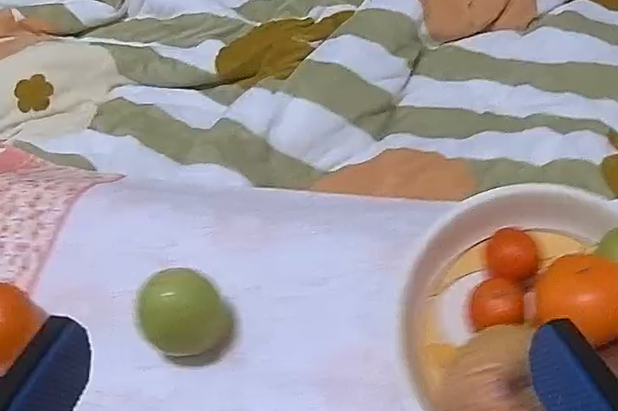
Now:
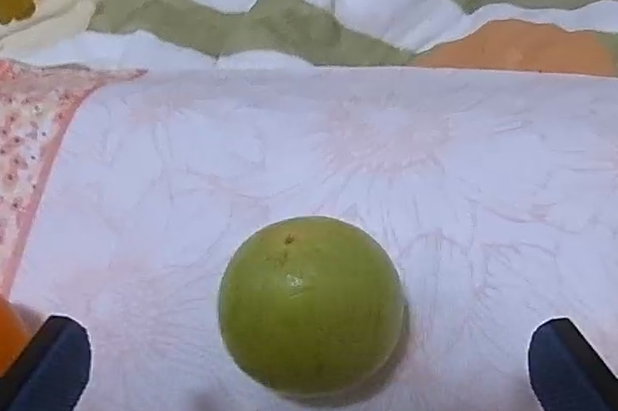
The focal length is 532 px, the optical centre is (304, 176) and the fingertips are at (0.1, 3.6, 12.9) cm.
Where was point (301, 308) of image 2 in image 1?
[169, 304]
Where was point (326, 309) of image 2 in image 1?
[179, 307]
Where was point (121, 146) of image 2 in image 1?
[102, 223]
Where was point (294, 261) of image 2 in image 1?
[168, 284]
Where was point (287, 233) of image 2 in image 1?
[168, 272]
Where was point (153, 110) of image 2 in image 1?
[121, 205]
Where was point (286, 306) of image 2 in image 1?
[162, 303]
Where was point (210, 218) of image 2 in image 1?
[144, 268]
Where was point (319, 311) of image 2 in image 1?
[176, 307]
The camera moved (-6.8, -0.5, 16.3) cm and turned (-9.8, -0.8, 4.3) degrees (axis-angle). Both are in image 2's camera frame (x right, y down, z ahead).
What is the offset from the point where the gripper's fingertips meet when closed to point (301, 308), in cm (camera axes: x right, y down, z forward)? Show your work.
In image 1: (169, 304)
Lens distortion: too large to triangulate
Depth by eye ≈ 13.0 cm
Right of the camera = (x - centre x) × depth / focal length = (301 - 304) × 13.0 / 532 = -0.1 cm
Down from the camera = (y - centre y) × depth / focal length = (308 - 176) × 13.0 / 532 = 3.2 cm
Offset = (right, down, depth) - fingertips = (-0.1, 3.2, 13.0) - (0.1, 3.6, 12.9) = (-0.2, -0.4, 0.1) cm
Between the fingers? yes
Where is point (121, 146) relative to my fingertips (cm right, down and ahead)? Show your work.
In image 1: (102, 223)
Lens distortion: too large to triangulate
Depth by eye ≈ 22.2 cm
Right of the camera ≈ -8.0 cm
Down from the camera ≈ -1.3 cm
Offset = (right, down, depth) - fingertips = (-8.0, -1.3, 22.2) - (0.1, 3.6, 12.9) = (-8.1, -4.9, 9.3) cm
Between the fingers? no
